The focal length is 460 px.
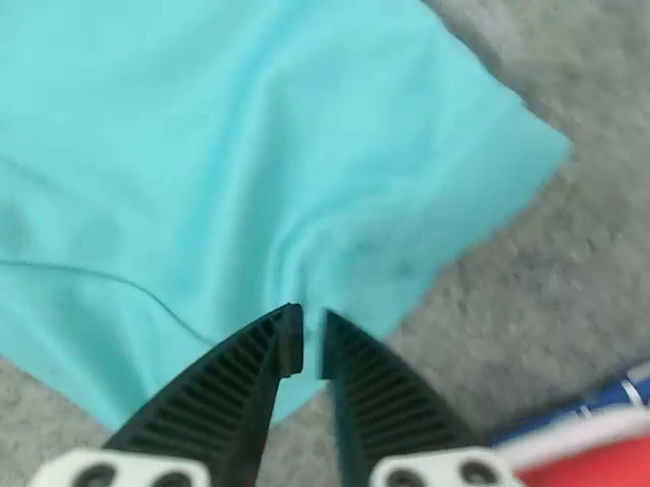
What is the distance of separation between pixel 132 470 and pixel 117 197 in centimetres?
12.7

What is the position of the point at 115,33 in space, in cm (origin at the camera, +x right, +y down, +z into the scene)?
(-7.7, -7.3, 15.9)

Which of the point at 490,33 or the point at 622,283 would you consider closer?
the point at 490,33

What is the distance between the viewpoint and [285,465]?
0.658 ft

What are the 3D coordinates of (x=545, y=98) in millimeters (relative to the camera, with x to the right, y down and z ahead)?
(77, -54, 170)

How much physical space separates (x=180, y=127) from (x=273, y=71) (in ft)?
0.132

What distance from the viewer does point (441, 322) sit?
18.9 cm

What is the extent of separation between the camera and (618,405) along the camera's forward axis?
20.3 centimetres

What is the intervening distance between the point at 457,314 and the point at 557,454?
7.4 centimetres

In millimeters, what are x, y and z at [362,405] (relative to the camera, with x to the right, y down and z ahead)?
(5, 33, 93)

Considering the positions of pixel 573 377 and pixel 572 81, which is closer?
pixel 572 81

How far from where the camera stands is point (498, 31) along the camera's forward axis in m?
0.163

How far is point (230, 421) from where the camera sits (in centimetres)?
8.7

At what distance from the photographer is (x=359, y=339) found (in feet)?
0.384

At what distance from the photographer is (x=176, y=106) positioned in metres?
0.166

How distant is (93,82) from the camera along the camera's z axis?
0.539 feet

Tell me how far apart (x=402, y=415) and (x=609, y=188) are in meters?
0.143

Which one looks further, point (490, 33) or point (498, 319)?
point (498, 319)

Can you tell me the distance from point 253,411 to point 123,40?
0.137m

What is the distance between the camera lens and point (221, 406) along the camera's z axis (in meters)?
0.091
